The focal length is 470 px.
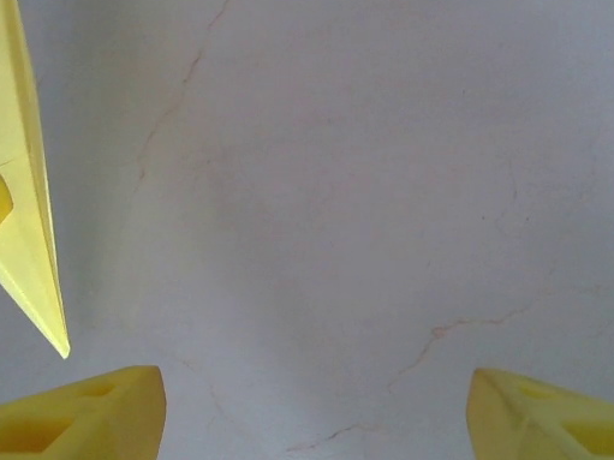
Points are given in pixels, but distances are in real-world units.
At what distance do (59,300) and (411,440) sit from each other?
7.15 inches

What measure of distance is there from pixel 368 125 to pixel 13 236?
0.545ft

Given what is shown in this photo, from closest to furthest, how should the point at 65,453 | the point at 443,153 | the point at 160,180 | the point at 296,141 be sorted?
the point at 65,453 < the point at 443,153 < the point at 296,141 < the point at 160,180

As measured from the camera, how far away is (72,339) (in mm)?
264

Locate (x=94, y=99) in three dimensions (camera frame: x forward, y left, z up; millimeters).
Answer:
(262, 119, 73)

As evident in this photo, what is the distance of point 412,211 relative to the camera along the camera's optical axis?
175 millimetres

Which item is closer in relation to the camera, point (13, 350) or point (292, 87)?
point (292, 87)

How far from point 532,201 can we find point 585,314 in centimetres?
3.9

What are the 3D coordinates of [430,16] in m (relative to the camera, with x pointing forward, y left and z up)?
(0.173, -0.046, 0.080)

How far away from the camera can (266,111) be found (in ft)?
0.679

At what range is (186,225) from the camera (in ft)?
0.744

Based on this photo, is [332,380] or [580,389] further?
[332,380]

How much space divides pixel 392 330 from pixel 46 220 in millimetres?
167

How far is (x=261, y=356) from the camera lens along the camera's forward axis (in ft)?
0.671

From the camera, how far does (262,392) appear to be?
0.668 ft

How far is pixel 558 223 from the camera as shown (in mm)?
151

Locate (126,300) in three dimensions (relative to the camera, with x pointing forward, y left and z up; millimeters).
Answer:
(245, 93, -37)

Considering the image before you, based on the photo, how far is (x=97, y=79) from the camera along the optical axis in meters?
0.261

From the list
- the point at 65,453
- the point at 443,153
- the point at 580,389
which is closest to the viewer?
the point at 65,453

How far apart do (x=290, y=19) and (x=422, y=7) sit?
0.058m

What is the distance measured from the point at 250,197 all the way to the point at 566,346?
13.4 cm

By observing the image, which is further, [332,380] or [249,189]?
[249,189]

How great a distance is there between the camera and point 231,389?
21.1 centimetres
